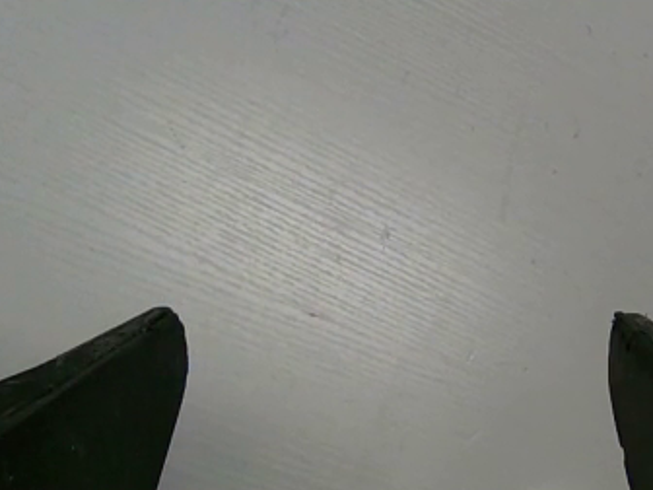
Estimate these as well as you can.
The point at <620, 294> is how far from the camera?
A) 0.142 metres
B) 0.390 metres
C) 0.646 metres
D) 0.236 metres
B)
What's the distance to the point at <315, 251> from the camera position?
A) 0.164 metres
B) 0.359 metres
B)
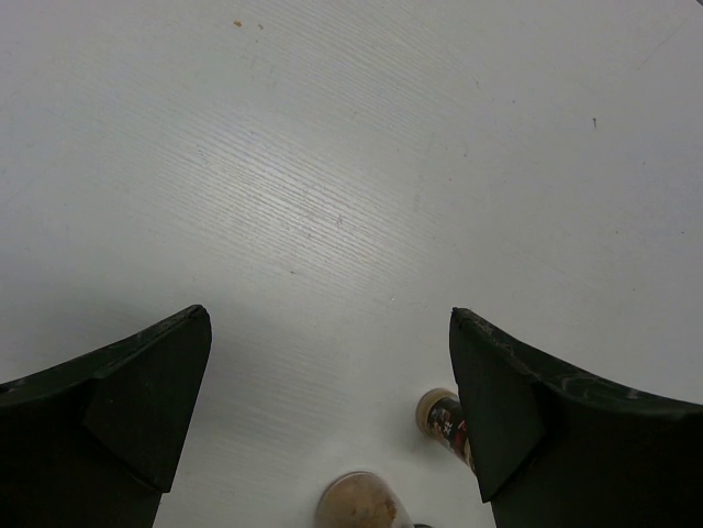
The point at <406, 508> is how far from the camera?
A) 0.224 metres
B) 0.345 metres
B)
What's the distance to the point at <235, 488> from the camera position?
A) 0.443 metres
B) 0.209 metres
C) 0.304 metres
C)
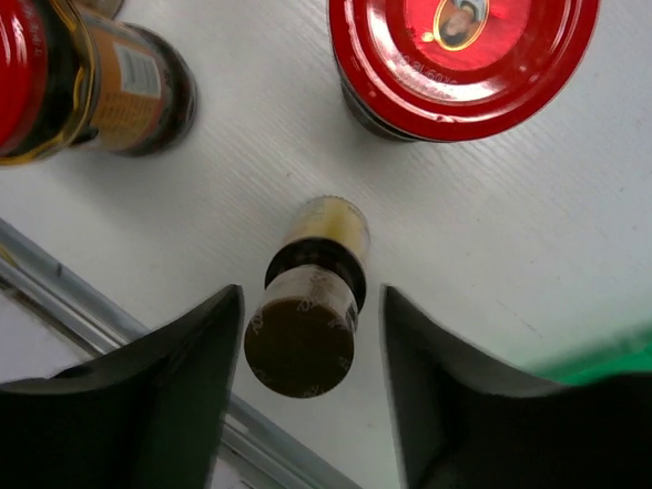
The tan-capped brown bottle at pixel <302, 318> is how far from the camera?
A) 0.055 metres
B) 0.106 metres
C) 0.402 metres
D) 0.207 metres
B)
What's the distance to the point at <549, 256> from the camera position?
A) 2.638 metres
B) 0.548 metres
C) 1.202 metres
D) 0.250 metres
D)
